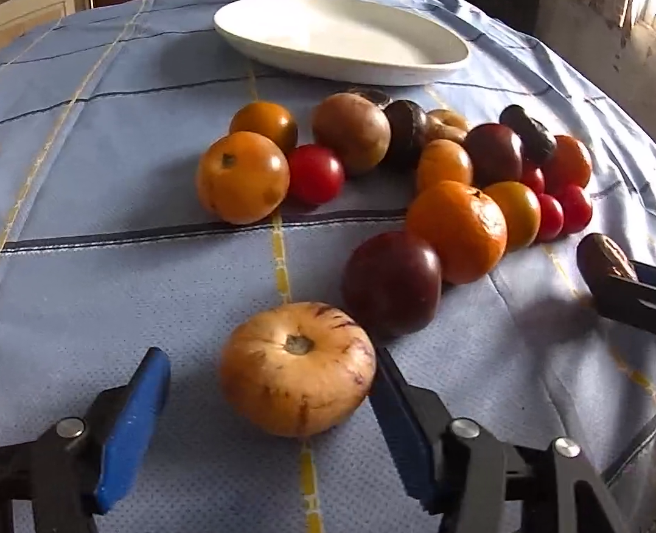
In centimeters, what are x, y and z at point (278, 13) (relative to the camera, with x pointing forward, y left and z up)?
(35.9, 4.6, 29.2)

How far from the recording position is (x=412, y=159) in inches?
8.18

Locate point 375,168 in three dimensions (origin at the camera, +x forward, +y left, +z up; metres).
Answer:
(0.216, -0.029, 0.058)

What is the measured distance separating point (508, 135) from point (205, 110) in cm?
19.9

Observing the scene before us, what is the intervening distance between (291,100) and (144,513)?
0.263m

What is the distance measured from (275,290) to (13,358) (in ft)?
0.396

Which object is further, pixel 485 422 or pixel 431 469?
pixel 485 422

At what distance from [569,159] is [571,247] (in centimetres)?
6.0

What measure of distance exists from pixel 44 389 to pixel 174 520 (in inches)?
2.91

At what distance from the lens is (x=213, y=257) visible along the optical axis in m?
0.162

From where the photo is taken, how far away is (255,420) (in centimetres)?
9.8

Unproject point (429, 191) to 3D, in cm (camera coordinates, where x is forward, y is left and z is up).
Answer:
(15.3, -4.4, 3.1)

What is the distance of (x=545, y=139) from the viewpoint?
0.192 metres

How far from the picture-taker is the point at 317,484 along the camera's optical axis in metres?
0.105

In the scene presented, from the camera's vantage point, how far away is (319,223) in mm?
183

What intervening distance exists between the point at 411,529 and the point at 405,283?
8.3 centimetres

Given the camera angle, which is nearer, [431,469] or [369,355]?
[431,469]

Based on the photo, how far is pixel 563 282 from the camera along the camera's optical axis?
0.176 meters

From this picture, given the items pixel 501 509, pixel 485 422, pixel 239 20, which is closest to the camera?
pixel 501 509

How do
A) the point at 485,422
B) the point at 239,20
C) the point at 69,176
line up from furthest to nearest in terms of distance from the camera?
the point at 239,20 > the point at 69,176 > the point at 485,422

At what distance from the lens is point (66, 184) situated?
0.595 ft

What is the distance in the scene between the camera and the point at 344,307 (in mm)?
152

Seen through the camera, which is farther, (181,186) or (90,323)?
(181,186)
